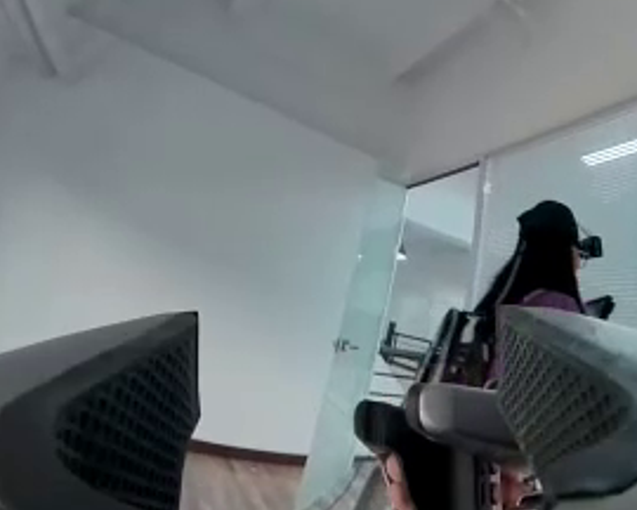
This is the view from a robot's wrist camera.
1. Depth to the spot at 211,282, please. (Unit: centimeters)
roughly 230.0 cm
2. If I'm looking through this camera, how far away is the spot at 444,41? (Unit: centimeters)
roughly 223.8 cm
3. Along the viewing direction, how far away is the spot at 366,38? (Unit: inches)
roughly 96.9 in
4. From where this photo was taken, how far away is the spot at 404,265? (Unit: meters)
roughly 2.693 m
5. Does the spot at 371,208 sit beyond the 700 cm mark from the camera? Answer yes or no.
no
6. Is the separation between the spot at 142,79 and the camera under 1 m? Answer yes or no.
no
